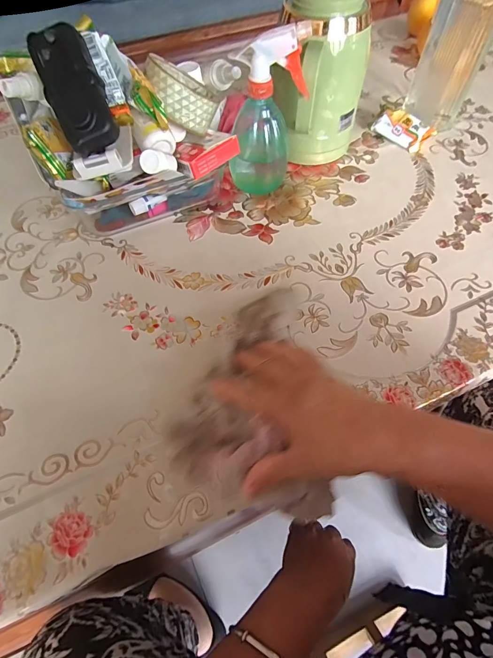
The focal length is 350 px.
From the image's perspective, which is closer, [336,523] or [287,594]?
[287,594]

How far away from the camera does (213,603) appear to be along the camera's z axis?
66.4 centimetres

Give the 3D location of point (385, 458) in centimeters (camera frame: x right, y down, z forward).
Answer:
(10.5, 9.8, 26.5)

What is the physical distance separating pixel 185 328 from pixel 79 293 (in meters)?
0.139

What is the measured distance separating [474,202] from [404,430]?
1.305 ft

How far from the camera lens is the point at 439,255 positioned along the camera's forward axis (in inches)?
17.49

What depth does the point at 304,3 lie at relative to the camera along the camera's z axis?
0.414m

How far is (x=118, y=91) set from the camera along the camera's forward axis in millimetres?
342

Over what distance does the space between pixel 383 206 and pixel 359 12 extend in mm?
227

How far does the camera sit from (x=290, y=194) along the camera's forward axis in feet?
1.653

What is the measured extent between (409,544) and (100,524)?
0.676 meters

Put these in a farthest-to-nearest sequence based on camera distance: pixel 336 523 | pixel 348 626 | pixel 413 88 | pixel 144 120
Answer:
pixel 336 523
pixel 348 626
pixel 413 88
pixel 144 120

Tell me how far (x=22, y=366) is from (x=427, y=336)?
0.440m

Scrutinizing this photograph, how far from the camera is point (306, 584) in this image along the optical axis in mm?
345

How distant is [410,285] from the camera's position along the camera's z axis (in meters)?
0.423

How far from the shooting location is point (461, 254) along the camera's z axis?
1.458 ft

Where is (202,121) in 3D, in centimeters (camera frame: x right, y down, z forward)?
(-5.2, -24.1, 40.7)

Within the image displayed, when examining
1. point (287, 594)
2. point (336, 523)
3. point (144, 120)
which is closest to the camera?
point (287, 594)

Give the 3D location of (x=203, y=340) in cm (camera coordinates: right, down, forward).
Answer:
(-4.8, 1.3, 38.6)

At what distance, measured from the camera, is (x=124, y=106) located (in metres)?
0.342

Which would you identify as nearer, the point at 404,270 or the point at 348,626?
the point at 404,270

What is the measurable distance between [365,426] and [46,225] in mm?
470
